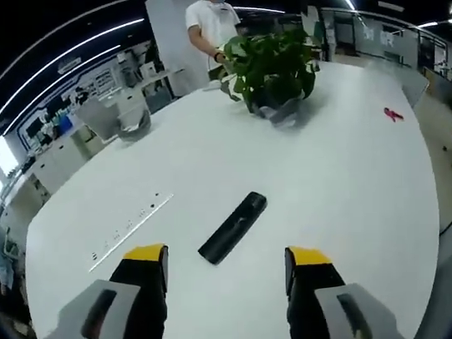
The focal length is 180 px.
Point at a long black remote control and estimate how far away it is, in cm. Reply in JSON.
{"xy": [227, 236], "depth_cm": 27.1}
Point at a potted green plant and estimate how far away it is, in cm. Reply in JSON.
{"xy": [273, 66], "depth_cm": 46.5}
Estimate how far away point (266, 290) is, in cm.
19.5
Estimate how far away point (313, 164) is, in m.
0.359
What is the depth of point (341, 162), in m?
0.340
